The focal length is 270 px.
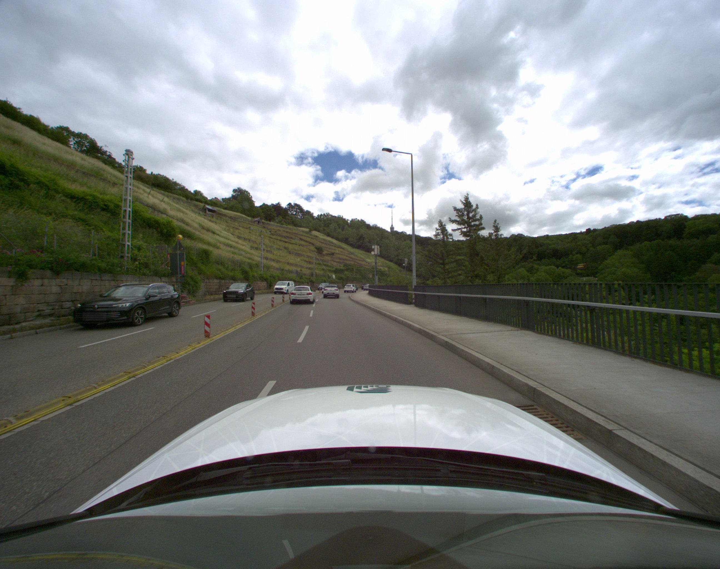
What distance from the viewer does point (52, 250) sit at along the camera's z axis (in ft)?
36.4

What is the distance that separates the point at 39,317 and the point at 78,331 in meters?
1.70

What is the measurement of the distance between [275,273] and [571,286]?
43954 millimetres

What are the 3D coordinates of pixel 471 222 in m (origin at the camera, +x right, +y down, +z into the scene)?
(9.46, -5.25, 23.86)

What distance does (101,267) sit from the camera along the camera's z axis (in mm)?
12389

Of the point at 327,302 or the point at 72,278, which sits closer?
the point at 72,278

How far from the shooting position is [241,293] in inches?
917

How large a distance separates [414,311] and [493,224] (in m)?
9.22

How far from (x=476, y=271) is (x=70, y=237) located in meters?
23.4

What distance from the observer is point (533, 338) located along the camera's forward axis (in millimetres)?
6371

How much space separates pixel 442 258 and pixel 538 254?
14803 millimetres

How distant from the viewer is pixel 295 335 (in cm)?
825

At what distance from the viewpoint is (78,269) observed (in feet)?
38.0

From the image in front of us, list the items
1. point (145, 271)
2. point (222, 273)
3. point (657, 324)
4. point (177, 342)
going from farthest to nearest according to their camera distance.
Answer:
1. point (222, 273)
2. point (145, 271)
3. point (177, 342)
4. point (657, 324)

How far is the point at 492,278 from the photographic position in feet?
69.0

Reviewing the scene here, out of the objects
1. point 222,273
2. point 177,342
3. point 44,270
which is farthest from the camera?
point 222,273

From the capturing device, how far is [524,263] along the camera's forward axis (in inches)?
653

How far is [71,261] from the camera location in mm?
10566

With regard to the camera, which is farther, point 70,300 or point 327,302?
point 327,302

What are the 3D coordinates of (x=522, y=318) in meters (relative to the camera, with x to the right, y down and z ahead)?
(4.53, 1.01, 7.76)

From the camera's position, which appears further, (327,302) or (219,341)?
(327,302)

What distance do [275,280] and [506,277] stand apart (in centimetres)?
3710

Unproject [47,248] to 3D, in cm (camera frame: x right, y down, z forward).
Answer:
(-1285, -137, 1089)
